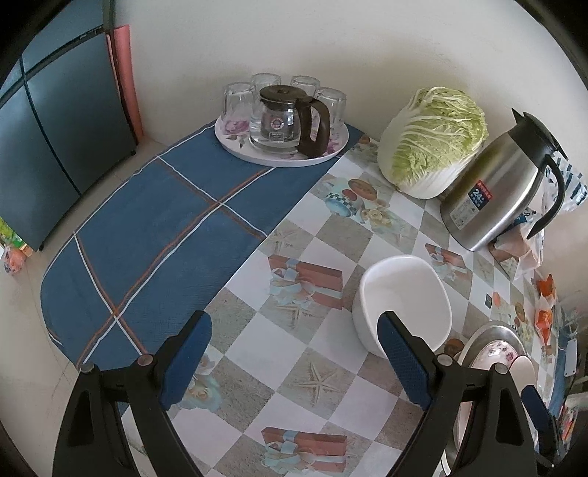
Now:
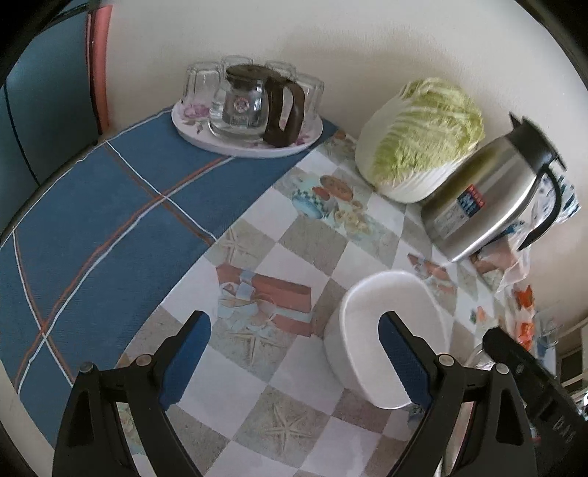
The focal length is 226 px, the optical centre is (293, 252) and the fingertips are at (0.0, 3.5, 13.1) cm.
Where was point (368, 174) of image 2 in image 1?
[389, 175]
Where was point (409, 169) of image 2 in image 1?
[422, 170]
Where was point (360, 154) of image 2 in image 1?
[381, 159]
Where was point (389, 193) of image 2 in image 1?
[409, 191]
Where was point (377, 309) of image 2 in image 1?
[390, 290]
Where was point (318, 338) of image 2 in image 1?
[348, 311]
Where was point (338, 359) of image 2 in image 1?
[363, 329]
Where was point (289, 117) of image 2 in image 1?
[318, 130]
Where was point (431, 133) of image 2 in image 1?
[438, 137]
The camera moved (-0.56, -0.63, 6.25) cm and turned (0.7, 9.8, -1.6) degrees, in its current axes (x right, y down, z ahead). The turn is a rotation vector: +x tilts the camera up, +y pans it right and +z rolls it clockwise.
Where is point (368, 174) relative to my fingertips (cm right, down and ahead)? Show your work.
In image 1: (389, 175)
Lens distortion: too large to triangulate
Depth ≈ 30.7 cm
Right of the camera ≈ 11.1 cm
Down from the camera ≈ -11.6 cm
Offset = (right, down, depth) - fingertips = (11.1, -11.6, 30.7) - (0.0, 3.5, 13.1) = (11.1, -15.1, 17.6) cm
Between the fingers? no
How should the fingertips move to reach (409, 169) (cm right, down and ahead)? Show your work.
In image 1: (422, 170)
Lens distortion: too large to triangulate
Depth ≈ 25.8 cm
Right of the camera ≈ 15.6 cm
Down from the camera ≈ -11.1 cm
Offset = (right, down, depth) - fingertips = (15.6, -11.1, 25.8) - (0.0, 3.5, 13.1) = (15.6, -14.6, 12.7) cm
Between the fingers? no
